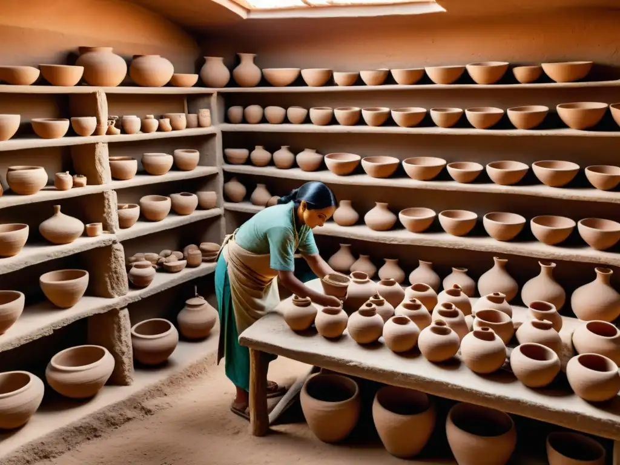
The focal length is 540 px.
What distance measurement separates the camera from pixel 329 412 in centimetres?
304

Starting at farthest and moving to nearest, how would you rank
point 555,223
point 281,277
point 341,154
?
point 341,154 → point 555,223 → point 281,277

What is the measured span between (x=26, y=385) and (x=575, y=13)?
161 inches

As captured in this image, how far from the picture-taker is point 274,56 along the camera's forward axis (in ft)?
15.3

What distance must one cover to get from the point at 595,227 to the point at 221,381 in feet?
9.37

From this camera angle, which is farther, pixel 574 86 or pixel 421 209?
pixel 421 209

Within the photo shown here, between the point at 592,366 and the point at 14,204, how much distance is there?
325cm

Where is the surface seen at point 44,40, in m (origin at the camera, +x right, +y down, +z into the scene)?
(-1.75, -1.26, 3.53)

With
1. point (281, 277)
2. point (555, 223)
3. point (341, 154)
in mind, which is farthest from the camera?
point (341, 154)

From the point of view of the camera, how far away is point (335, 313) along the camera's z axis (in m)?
2.97

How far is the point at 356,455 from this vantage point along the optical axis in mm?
3090

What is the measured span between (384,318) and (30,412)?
6.99 feet

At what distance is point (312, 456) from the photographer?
310 cm

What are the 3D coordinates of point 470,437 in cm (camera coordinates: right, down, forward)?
(82, 104, 273)

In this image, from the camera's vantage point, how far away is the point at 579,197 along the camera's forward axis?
3385mm

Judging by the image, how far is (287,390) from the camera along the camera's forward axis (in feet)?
12.5

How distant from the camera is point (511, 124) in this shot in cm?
388

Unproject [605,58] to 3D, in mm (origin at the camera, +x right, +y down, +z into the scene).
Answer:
(1919, -1130, 3479)

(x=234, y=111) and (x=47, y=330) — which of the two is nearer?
(x=47, y=330)

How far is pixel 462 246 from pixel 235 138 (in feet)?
7.87

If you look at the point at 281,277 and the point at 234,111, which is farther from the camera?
the point at 234,111

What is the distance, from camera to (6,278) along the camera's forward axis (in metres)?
3.55

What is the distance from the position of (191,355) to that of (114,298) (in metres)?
0.79
